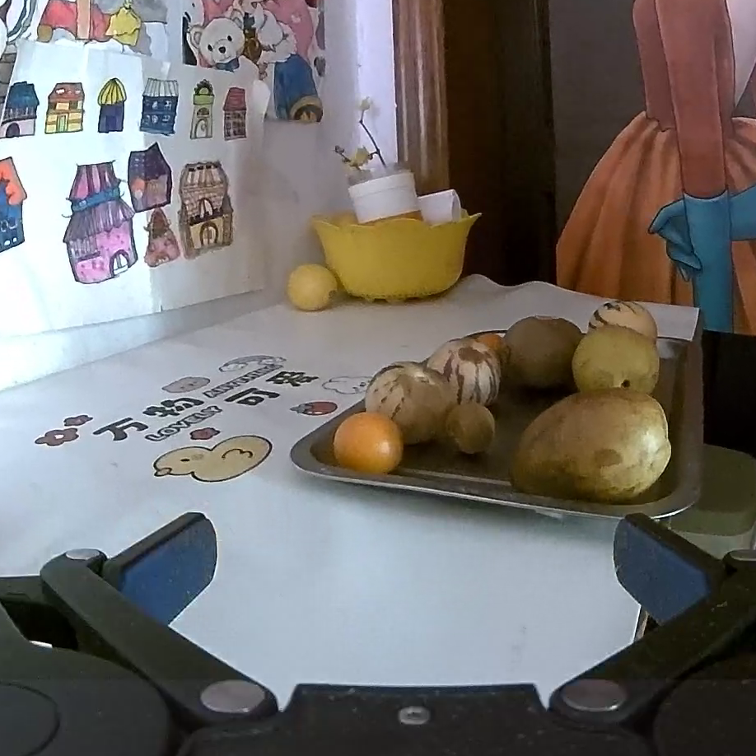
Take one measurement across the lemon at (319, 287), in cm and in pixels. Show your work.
Real span ≈ 6.4 cm
Endpoints: (286, 287), (339, 287)
Span in pixels = 339 − 286 = 53 px
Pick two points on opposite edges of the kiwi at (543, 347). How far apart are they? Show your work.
Real span ≈ 5.1 cm
Endpoints: (543, 316), (543, 389)
Span in pixels = 389 − 316 = 73 px
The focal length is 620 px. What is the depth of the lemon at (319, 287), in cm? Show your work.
Depth = focal length × real span ÷ span in pixels = 620 × 6.4 ÷ 53 = 74.9 cm
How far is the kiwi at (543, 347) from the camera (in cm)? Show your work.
Depth = focal length × real span ÷ span in pixels = 620 × 5.1 ÷ 73 = 43.3 cm
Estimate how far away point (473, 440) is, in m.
0.33
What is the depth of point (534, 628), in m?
0.20
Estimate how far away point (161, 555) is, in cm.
9.7
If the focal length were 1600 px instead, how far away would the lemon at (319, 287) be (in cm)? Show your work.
Depth = focal length × real span ÷ span in pixels = 1600 × 6.4 ÷ 53 = 193.2 cm
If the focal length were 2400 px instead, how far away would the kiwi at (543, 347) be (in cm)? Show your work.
Depth = focal length × real span ÷ span in pixels = 2400 × 5.1 ÷ 73 = 167.7 cm
